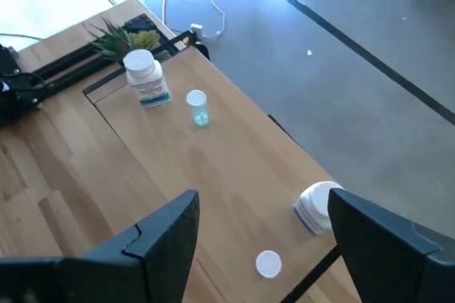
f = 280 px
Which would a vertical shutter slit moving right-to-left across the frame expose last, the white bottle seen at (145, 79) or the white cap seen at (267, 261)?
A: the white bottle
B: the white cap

A: the white bottle

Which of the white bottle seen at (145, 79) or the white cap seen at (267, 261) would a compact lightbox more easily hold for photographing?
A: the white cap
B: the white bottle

A: the white cap

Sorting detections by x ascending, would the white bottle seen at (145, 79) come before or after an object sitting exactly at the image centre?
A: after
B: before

B: before

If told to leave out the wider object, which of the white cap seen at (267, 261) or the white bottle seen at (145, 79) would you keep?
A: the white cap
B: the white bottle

A: the white cap

